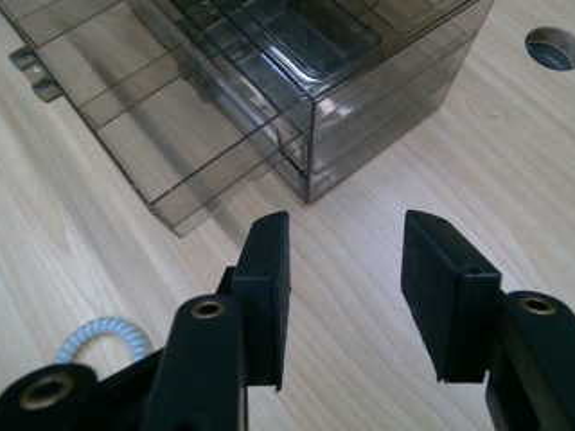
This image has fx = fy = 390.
please estimate depth for the point at (103, 157)
A rough figure will do.
280 millimetres.

Which is farther away in this picture, the point at (523, 171) or the point at (232, 176)?
The point at (523, 171).

I'm trying to figure out if the point at (302, 155) or the point at (216, 176) is closer to the camera. Which?
The point at (216, 176).

How far is the point at (203, 160) located from the point at (232, 176)? A rough figure will do.
106 millimetres.

